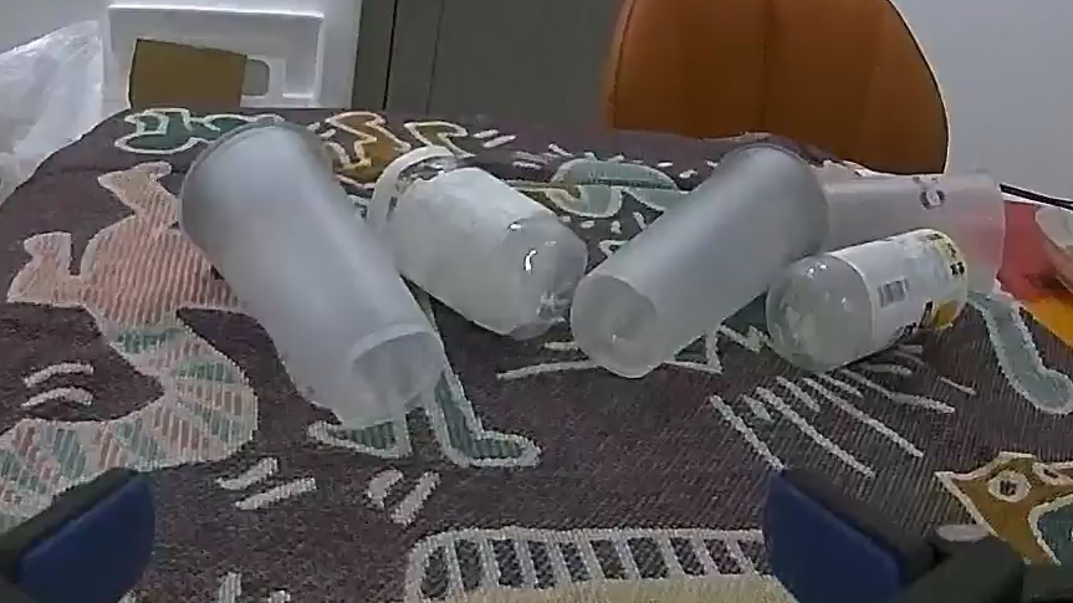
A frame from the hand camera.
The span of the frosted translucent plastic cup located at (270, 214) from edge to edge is 6.7 cm.
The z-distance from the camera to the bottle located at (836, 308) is 44.9 cm.
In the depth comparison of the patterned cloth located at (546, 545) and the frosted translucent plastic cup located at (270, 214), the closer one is the patterned cloth.
